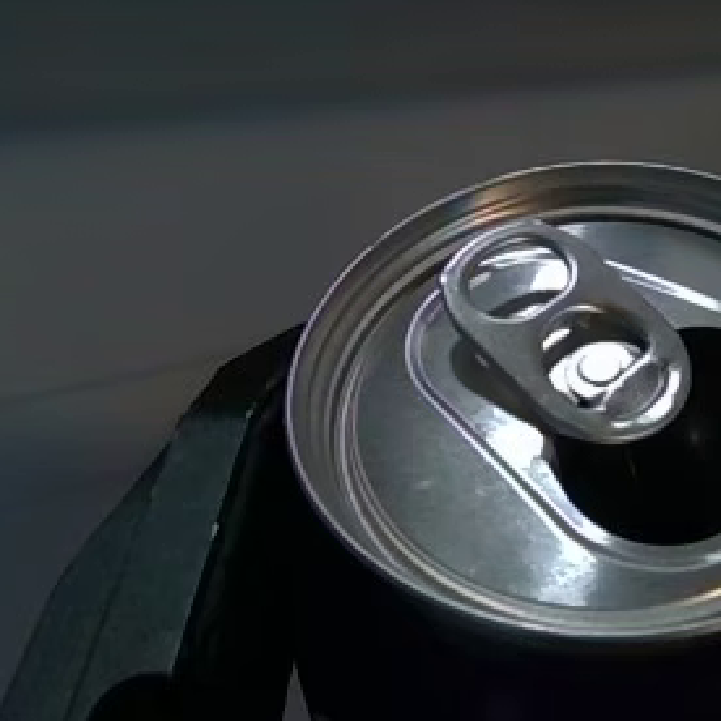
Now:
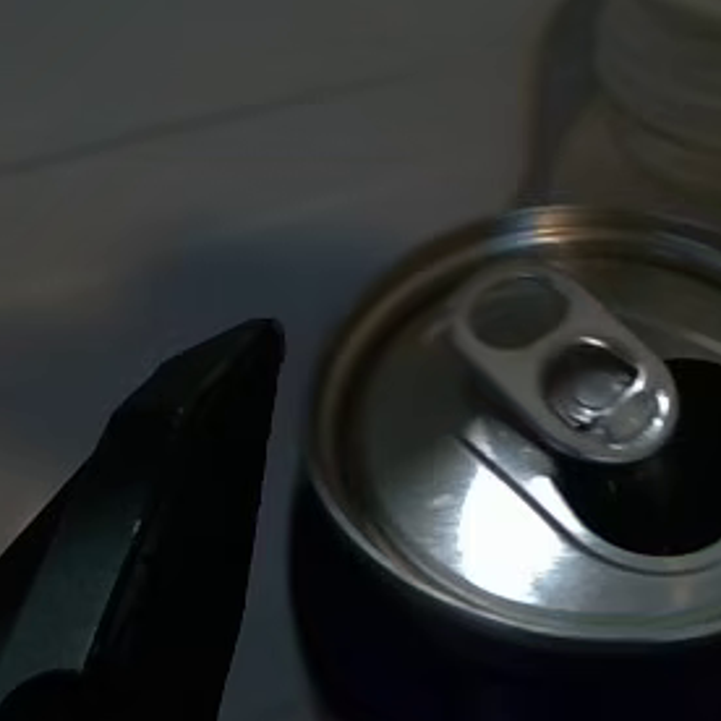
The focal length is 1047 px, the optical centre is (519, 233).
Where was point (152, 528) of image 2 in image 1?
on the gripper
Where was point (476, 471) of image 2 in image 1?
moved
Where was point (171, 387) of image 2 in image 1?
on the gripper
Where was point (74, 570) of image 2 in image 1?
on the gripper
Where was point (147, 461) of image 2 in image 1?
on the gripper
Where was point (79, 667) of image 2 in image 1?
on the gripper
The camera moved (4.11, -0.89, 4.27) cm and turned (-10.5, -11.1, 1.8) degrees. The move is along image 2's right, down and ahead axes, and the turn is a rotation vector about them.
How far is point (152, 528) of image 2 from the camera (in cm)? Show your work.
Match in image 1: it moves with the camera, so can't triangulate
Estimated depth ≈ 7.3 cm
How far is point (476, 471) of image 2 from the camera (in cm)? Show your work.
Match in image 1: it moved, so can't triangulate
Estimated depth ≈ 8.0 cm
